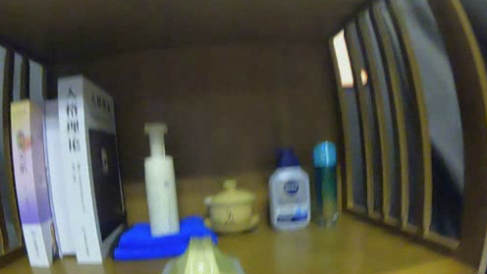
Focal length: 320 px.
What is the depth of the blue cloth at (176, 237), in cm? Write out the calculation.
True size: about 12.7 cm
Edge pixels: (115, 245), (213, 233)
Size in the image = sqrt((213 - 115)^2 + (245 - 233)^2) = 99 px
Distance from the camera = focal length * true size / size in the image = 320 * 12.7 / 99 = 41.1 cm
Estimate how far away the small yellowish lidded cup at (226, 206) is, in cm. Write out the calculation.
True size: about 8.1 cm
Edge pixels: (204, 209), (257, 203)
Size in the image = sqrt((257 - 204)^2 + (209 - 203)^2) = 53 px
Distance from the camera = focal length * true size / size in the image = 320 * 8.1 / 53 = 48.9 cm
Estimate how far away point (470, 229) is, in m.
0.229
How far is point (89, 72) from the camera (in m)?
0.546
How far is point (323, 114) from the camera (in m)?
0.550
